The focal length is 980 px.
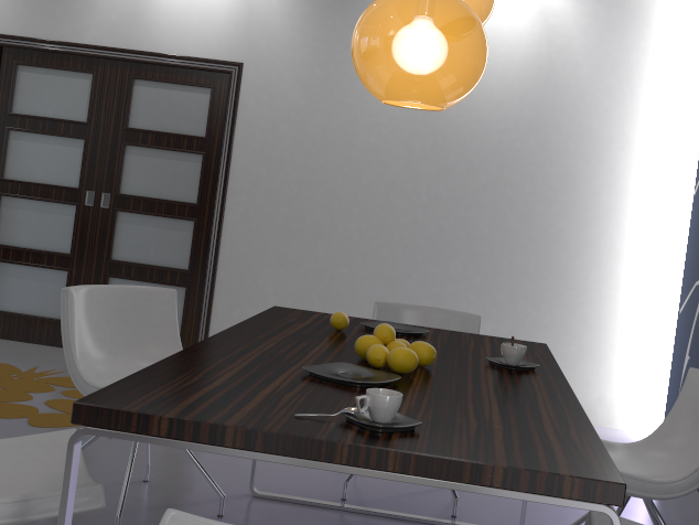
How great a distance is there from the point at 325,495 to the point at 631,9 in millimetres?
3783

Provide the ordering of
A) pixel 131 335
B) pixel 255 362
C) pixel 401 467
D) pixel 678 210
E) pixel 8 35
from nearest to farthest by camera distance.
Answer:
pixel 401 467
pixel 255 362
pixel 131 335
pixel 678 210
pixel 8 35

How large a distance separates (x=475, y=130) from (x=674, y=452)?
10.7ft

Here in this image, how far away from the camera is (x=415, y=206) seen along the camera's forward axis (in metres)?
6.40

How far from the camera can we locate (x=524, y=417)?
2.43 meters

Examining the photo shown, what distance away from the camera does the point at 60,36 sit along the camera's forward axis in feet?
21.8

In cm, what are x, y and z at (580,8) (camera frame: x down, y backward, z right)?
(-165, -620, 150)

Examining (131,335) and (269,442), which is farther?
(131,335)

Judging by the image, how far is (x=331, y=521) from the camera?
390 cm

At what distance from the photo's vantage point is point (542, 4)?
6.23 m

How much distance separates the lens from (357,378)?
2.61 metres

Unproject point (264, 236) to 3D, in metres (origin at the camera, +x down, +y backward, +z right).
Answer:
(-0.17, -6.54, -0.57)

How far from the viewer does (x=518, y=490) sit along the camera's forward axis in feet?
6.37

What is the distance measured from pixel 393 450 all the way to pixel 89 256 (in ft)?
16.8

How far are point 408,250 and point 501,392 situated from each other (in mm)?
3709

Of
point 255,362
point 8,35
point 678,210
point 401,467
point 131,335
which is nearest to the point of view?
point 401,467

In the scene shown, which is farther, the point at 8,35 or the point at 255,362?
the point at 8,35

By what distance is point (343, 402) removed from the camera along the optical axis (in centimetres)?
236

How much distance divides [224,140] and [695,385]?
151 inches

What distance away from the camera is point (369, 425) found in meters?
2.09

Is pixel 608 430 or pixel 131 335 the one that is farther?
pixel 608 430

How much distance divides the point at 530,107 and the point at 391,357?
3848 millimetres

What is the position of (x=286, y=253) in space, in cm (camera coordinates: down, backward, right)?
(-6, -652, -42)
